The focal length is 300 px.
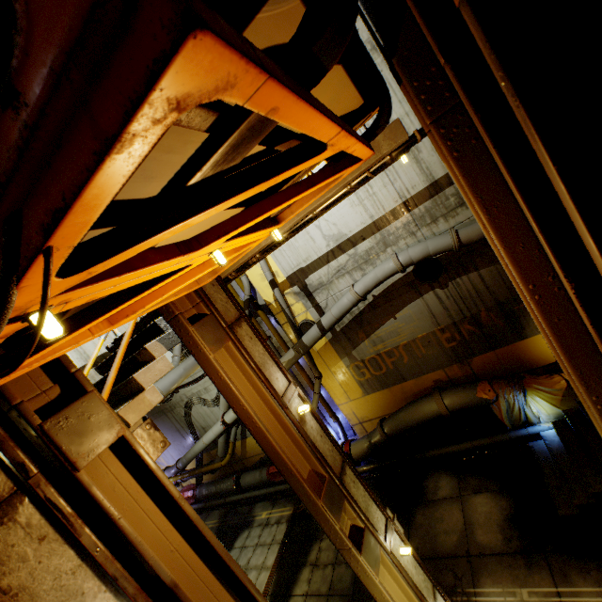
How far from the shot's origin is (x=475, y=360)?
9.77 m

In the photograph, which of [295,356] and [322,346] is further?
[322,346]

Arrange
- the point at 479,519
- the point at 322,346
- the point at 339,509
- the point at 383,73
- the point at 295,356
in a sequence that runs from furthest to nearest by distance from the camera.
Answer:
the point at 322,346 → the point at 295,356 → the point at 383,73 → the point at 479,519 → the point at 339,509

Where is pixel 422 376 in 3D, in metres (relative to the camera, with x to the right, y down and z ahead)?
(4.28, 2.66, 10.57)

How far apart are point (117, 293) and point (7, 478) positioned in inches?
59.1

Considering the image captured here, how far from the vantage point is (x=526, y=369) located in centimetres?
934

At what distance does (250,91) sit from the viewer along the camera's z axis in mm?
741

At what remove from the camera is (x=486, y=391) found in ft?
29.0

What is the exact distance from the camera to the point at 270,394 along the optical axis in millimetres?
4363

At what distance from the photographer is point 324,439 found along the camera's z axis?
16.3 ft

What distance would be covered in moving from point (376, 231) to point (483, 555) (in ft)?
27.7

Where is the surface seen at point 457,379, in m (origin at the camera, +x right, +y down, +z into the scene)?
(5.30, 2.66, 10.19)

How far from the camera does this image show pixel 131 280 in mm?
1601

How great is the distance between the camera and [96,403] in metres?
2.60

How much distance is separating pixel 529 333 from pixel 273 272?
8348 mm

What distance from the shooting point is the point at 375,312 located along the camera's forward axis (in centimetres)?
1032

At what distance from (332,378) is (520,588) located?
7184 mm

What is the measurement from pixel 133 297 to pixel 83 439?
4.42ft

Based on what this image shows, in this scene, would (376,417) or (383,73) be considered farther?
(376,417)

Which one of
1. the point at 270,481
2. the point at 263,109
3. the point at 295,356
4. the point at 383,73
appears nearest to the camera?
the point at 263,109

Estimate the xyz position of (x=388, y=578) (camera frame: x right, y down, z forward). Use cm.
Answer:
(140, 440, 478)

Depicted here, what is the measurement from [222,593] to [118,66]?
156 inches

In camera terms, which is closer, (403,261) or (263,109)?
(263,109)
